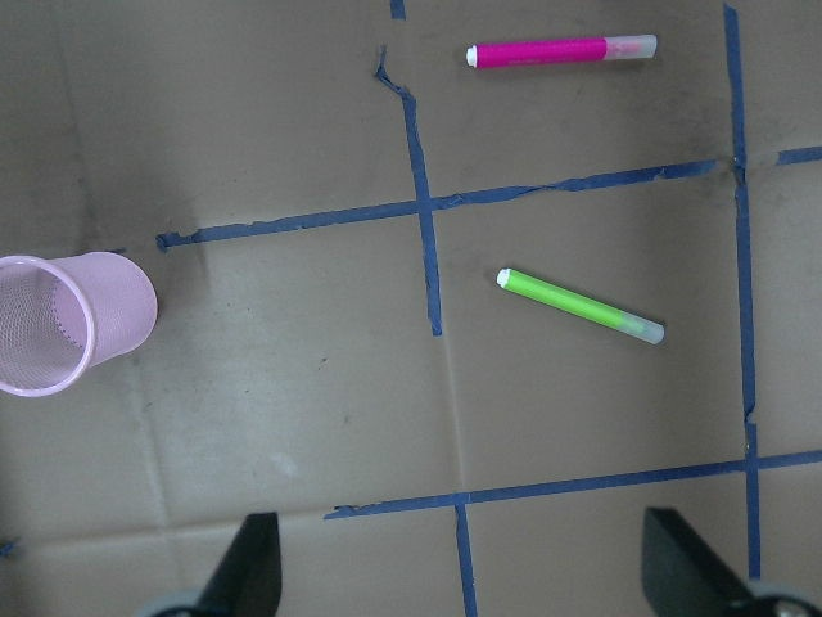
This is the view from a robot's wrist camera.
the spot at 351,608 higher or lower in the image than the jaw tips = lower
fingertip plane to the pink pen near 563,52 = 28 centimetres
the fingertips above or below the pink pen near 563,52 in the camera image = below
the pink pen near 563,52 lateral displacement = right by 9 centimetres
